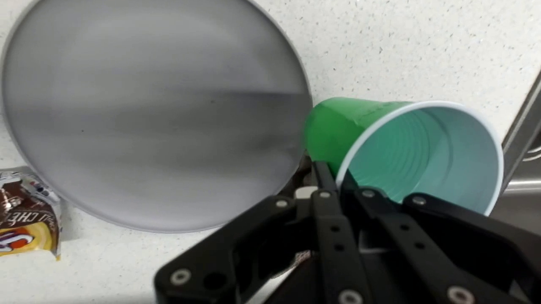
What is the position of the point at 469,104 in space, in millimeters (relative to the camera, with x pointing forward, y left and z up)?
(336, -213, 48)

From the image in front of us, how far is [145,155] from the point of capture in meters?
0.307

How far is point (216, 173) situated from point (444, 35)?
0.862 feet

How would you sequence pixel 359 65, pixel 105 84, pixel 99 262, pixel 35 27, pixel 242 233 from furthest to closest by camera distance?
pixel 99 262, pixel 359 65, pixel 105 84, pixel 35 27, pixel 242 233

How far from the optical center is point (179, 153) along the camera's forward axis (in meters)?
0.312

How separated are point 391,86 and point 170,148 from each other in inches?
9.09

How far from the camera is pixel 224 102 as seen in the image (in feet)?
0.951

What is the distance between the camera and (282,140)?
0.318 m

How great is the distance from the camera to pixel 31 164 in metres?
0.280

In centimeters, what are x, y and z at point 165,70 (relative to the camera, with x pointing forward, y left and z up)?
(26.7, 9.3, 6.8)

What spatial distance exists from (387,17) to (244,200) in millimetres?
235

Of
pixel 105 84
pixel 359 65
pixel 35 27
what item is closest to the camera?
pixel 35 27

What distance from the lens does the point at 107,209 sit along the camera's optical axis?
0.327 metres

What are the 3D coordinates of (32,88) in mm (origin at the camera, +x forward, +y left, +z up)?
(254, 198, 50)

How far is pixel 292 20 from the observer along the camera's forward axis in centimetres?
26.4

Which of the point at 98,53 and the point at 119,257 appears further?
the point at 119,257

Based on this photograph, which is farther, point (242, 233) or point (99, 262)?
point (99, 262)

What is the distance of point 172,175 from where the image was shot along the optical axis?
1.063ft

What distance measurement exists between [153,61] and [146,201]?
6.09 inches

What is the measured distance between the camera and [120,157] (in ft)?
0.999

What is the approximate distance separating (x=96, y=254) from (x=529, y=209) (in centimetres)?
59.7

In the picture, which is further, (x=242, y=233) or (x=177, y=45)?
(x=177, y=45)

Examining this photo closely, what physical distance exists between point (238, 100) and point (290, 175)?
0.101m
